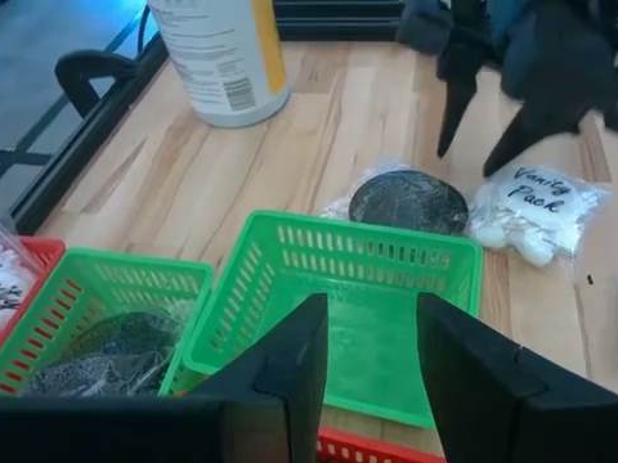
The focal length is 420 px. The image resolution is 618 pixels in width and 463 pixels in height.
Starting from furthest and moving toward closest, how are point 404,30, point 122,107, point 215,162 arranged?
1. point 122,107
2. point 215,162
3. point 404,30

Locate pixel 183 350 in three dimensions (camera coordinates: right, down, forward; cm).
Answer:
(-6.9, 6.5, 23.4)

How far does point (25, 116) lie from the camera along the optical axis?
2096 millimetres

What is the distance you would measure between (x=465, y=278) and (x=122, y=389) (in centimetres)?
21.3

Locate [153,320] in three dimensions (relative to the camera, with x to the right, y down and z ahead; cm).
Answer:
(-10.3, 6.0, 28.4)

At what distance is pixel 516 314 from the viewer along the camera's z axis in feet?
0.894

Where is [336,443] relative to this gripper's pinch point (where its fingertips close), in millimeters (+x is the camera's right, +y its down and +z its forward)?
(-5, 81, 89)

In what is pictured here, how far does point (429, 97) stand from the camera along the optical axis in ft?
1.393

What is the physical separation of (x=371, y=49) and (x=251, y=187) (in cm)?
24.3

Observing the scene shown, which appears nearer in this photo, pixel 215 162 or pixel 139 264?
pixel 139 264

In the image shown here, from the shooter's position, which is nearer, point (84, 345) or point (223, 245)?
point (84, 345)

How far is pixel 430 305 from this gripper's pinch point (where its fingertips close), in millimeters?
17

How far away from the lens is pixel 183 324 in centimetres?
27.9

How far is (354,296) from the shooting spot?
0.299 metres

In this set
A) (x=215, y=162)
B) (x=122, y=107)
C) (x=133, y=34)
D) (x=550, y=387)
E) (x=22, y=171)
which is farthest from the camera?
(x=133, y=34)

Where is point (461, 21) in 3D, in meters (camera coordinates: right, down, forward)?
(0.101, -0.140, 0.269)

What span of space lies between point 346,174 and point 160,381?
224 mm

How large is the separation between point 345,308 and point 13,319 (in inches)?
8.15

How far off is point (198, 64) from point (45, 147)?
187.2 cm

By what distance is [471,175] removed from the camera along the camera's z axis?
13.90 inches

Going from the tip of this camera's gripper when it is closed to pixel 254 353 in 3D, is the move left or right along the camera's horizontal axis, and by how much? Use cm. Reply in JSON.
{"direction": "left", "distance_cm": 2.8}

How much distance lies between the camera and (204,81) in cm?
40.0

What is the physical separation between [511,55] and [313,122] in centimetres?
23.0

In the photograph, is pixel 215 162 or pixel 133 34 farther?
pixel 133 34

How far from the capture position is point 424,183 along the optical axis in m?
0.333

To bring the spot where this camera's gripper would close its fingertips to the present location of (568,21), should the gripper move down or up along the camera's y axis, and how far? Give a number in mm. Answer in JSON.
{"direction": "up", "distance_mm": 132}

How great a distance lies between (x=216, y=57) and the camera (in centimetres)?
37.8
